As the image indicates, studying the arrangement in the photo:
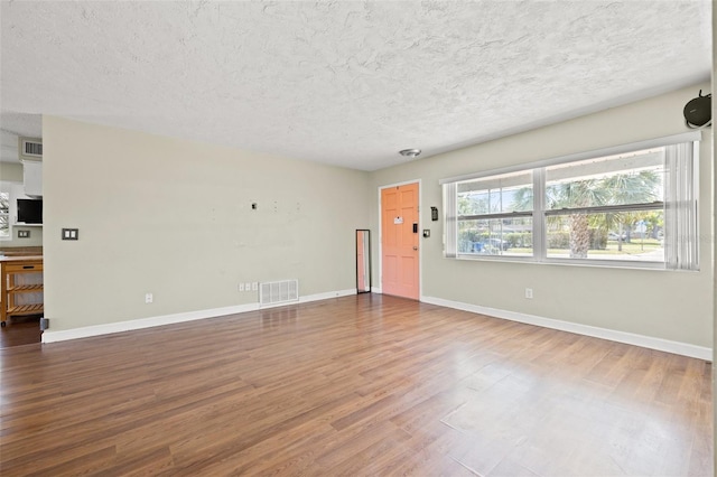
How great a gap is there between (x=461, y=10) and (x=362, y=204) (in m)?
4.61

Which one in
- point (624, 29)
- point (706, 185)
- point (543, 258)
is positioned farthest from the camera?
point (543, 258)

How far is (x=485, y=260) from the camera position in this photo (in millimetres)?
4367

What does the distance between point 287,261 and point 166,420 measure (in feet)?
11.2

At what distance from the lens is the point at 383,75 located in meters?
2.50

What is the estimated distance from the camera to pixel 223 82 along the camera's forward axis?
2.60 meters

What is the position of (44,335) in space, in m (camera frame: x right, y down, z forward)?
(-3.52, 1.08, 3.31)

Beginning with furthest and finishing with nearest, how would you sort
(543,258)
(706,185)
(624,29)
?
(543,258) > (706,185) > (624,29)

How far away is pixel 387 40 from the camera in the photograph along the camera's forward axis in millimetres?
2061

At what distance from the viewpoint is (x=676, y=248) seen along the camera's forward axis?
9.34ft

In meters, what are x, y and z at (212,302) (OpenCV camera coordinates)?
(-2.18, 0.96, 4.41)

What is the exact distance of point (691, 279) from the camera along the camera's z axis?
2.79 metres

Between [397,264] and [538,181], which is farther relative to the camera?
[397,264]

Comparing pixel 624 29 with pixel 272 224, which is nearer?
pixel 624 29

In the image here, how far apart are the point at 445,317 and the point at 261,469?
3.26 m

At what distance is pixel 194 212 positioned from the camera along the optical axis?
4.29 meters

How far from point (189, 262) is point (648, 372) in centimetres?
524

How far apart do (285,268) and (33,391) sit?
3231 mm

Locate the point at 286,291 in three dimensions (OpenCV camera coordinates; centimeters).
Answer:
(-126, 93, 516)

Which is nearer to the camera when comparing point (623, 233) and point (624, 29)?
point (624, 29)

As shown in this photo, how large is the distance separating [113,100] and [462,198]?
4530mm

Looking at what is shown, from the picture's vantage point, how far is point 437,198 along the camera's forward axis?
5.08 m

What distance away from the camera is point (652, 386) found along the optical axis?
227 centimetres
